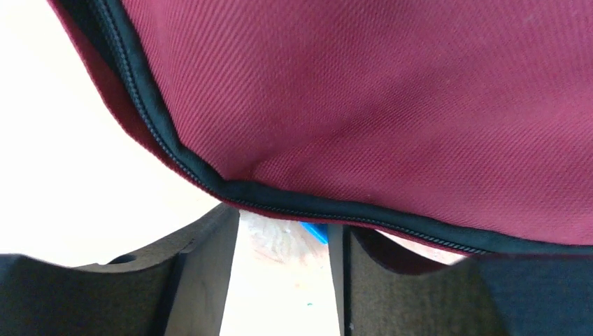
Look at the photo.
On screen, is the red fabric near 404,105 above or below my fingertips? above
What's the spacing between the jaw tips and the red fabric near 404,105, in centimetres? 8.1
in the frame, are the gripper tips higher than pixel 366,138 no
